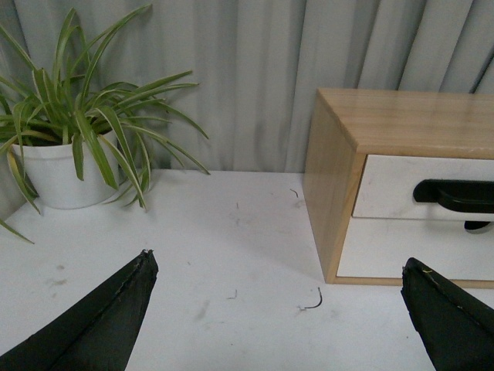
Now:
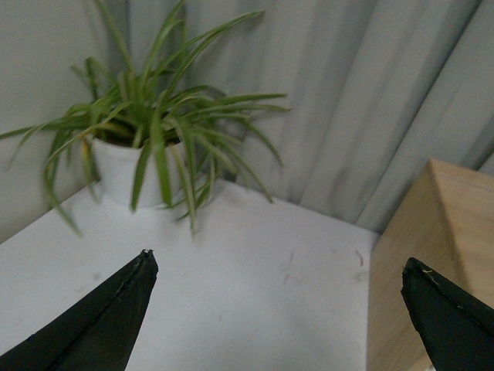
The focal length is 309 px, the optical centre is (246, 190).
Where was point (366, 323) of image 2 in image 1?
[312, 233]
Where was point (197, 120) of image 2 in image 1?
[119, 112]
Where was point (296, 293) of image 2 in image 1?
[249, 229]
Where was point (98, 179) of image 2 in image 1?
[34, 196]
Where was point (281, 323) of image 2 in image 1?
[243, 252]
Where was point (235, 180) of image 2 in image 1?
[170, 166]
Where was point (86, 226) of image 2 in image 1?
[36, 234]
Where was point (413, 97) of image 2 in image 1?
[291, 46]
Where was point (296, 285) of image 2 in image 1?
[248, 224]
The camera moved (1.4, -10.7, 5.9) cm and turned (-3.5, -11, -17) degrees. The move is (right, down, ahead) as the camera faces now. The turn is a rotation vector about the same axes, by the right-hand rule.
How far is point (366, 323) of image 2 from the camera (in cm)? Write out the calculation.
In image 1: (312, 233)
Lens distortion: small
Without the rotation = (312, 233) rotated by (3.5, 11, 17) degrees = (362, 243)
Disparity in y = 243 - 323 = -80 px
Pixels from centre = 243 - 190 = 53 px
Depth = (focal length × move down - pixels from centre × move ahead) / disparity = (309 × (-10.7) - 53 × 5.9) / (-80) = (-3306.3 - 312.7) / (-80) = -3619 / (-80) = 45.2 cm
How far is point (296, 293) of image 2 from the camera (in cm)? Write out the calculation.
In image 1: (249, 229)
Lens distortion: small
Without the rotation = (249, 229) rotated by (3.5, 11, 17) degrees = (299, 219)
Disparity in y = 219 - 293 = -74 px
Pixels from centre = 219 - 190 = 29 px
Depth = (focal length × move down - pixels from centre × move ahead) / disparity = (309 × (-10.7) - 29 × 5.9) / (-74) = (-3306.3 - 171.1) / (-74) = -3477.4 / (-74) = 47.0 cm
